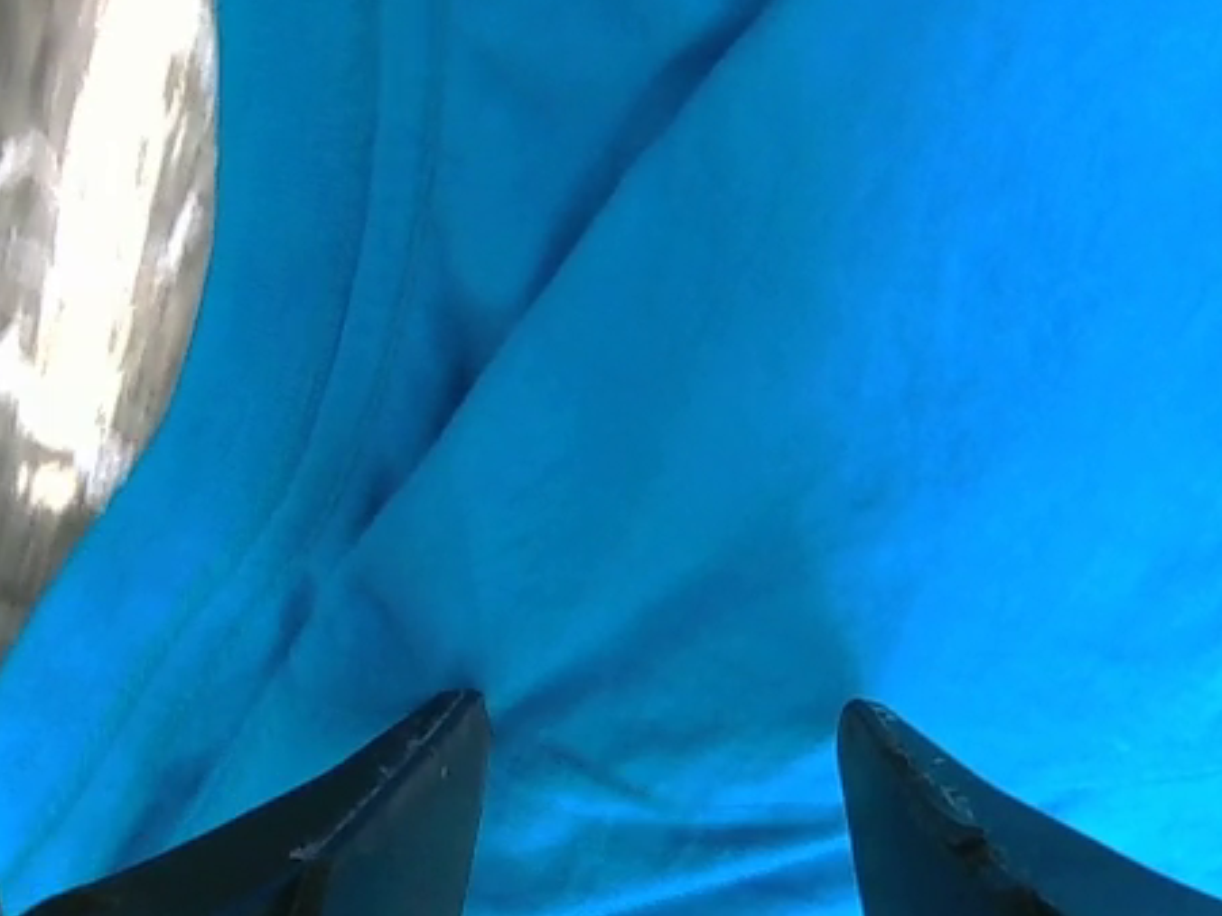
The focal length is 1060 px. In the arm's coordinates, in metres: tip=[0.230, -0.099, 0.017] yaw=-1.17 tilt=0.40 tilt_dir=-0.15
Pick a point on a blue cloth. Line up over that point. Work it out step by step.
Blue cloth: at (998, 334)
Where the gripper would land: (651, 702)
Offset right in the picture ≈ 0.044 m
Offset up in the picture ≈ 0.053 m
Picture right, in the arm's axes = (cos(yaw), sin(yaw)) = (cos(-1.17), sin(-1.17)) = (0.390, -0.921)
Picture up, in the arm's axes = (-sin(yaw), cos(yaw)) = (0.921, 0.390)
Move = offset right * picture right + offset up * picture up = 0.044 * (0.390, -0.921) + 0.053 * (0.921, 0.390) = (0.066, -0.020) m
New position = tip + move = (0.230, -0.099) + (0.066, -0.020) = (0.296, -0.119) m
Length of the move = sqrt(0.066^2 + (-0.020)^2) = 0.069 m
Lined up before the move (within 0.02 m)? 0.069 >= 0.02, so no
